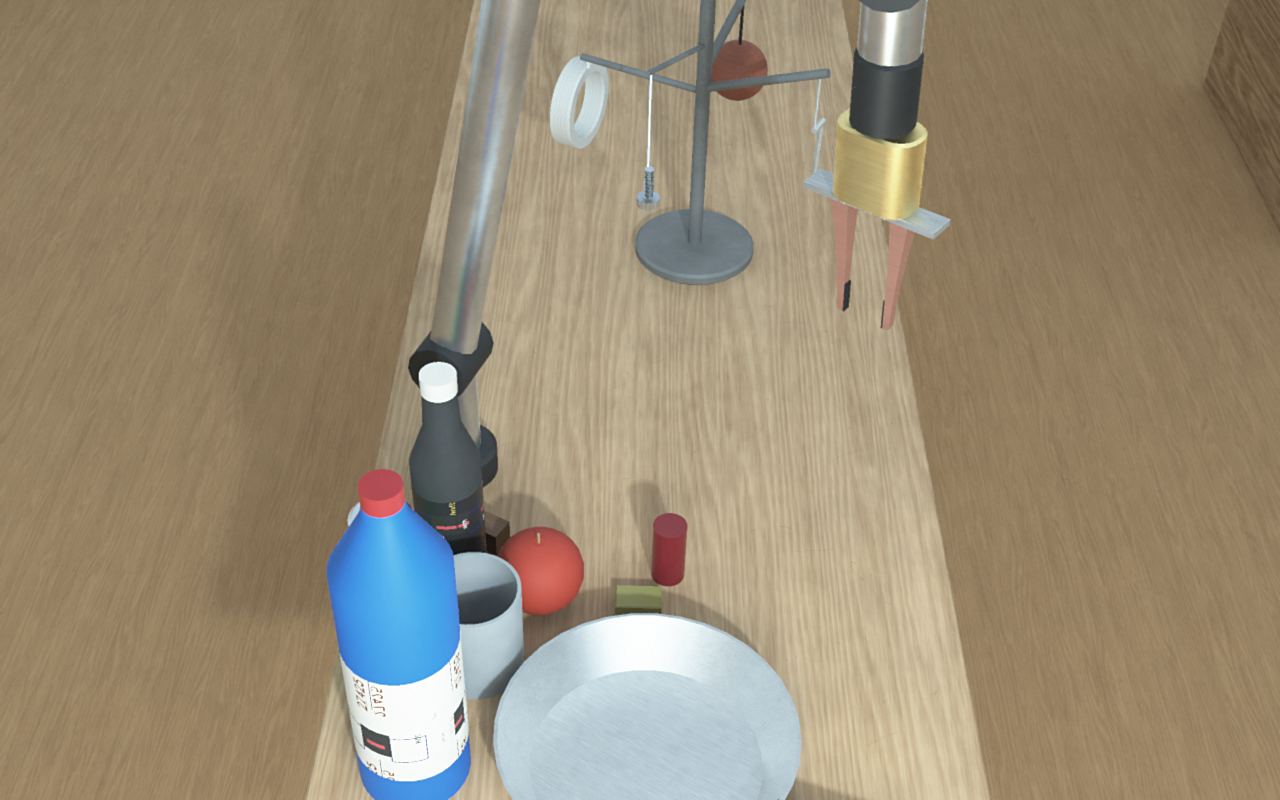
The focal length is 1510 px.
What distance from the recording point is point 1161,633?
213.2cm

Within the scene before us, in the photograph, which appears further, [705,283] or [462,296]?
[705,283]

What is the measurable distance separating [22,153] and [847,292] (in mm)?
2326

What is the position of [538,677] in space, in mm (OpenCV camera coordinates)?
(-83, 227, 1234)

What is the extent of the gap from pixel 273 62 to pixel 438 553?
98.10 inches

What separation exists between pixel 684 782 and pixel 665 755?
1.15 inches

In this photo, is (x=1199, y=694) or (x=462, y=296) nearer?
(x=462, y=296)

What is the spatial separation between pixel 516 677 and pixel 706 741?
16.2 cm

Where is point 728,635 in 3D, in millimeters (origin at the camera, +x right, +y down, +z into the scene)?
(73, 195, 1253)

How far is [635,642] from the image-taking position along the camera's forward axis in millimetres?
1271

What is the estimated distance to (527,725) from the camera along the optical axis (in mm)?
1217

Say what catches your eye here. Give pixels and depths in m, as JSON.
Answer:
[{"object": "block", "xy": [638, 599], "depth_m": 1.322}]

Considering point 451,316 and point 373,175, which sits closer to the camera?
point 451,316

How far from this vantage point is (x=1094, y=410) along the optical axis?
2487mm

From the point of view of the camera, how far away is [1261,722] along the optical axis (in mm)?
2019

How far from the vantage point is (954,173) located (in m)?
3.02

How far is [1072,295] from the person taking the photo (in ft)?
8.93

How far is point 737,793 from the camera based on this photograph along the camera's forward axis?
3.891 feet
